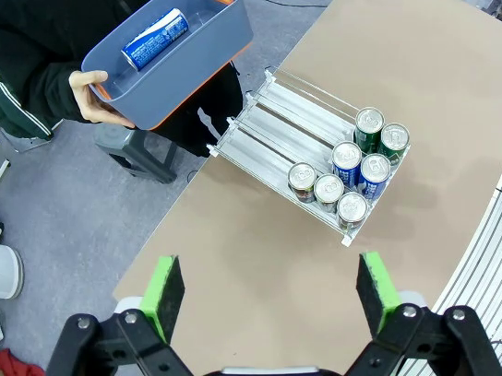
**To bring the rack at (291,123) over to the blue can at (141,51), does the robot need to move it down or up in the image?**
up

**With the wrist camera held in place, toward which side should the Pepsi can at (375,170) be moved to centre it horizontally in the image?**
left

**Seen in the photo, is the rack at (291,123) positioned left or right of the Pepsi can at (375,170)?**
left

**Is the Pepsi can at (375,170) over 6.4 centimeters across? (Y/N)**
N

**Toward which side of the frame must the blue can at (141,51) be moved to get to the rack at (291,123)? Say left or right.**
right

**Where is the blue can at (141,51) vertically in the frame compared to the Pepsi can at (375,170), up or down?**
up

